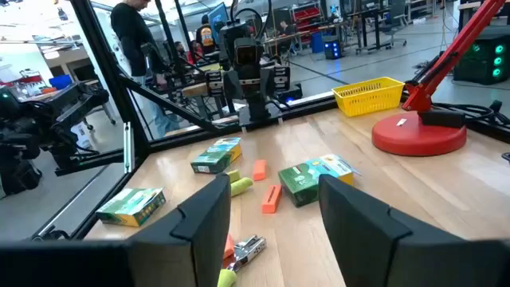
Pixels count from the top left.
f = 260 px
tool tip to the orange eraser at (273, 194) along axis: 25.4 cm.
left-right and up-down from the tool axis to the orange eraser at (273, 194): 2.0 cm to the right, 16.4 cm down.
